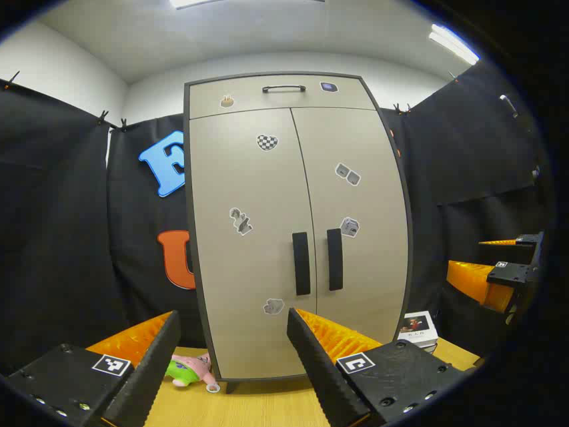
**Question:** Which sits further from the lens, the spot at pixel (113, 255) or the spot at pixel (147, 103)?
A) the spot at pixel (147, 103) B) the spot at pixel (113, 255)
**Answer:** A)

**Question:** What distance separates the spot at pixel (329, 293) from the camera?
A) 0.442 m B) 0.645 m
**Answer:** A)

**Question:** The spot at pixel (237, 197) and the spot at pixel (131, 211): which is further from the camera?
A) the spot at pixel (237, 197) B) the spot at pixel (131, 211)
**Answer:** B)

**Question:** Estimate depth: the spot at pixel (343, 75).
A) 0.502 m B) 0.265 m
**Answer:** A)

**Question:** What is the direct line distance between the spot at pixel (237, 197) and the spot at pixel (113, 255)?
A) 1.975 m B) 0.791 m C) 1.250 m D) 0.501 m
**Answer:** B)

